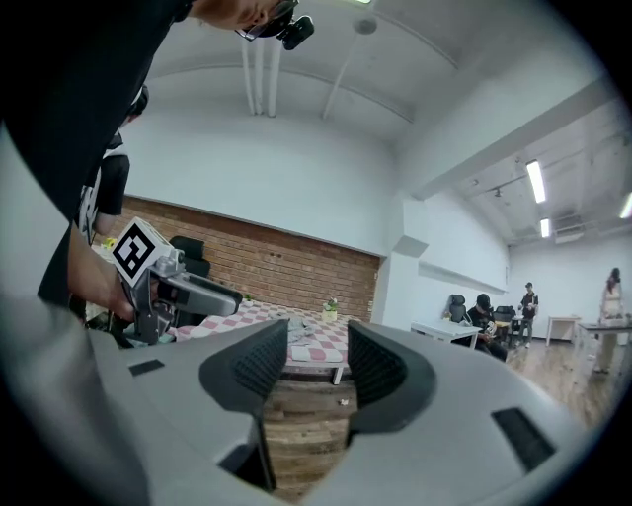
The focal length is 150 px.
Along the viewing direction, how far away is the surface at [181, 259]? 0.6 feet
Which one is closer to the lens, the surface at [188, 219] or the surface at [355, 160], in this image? the surface at [188, 219]
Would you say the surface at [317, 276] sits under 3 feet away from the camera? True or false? false
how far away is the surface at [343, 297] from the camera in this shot 4.8 feet
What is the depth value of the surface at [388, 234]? 5.0 feet
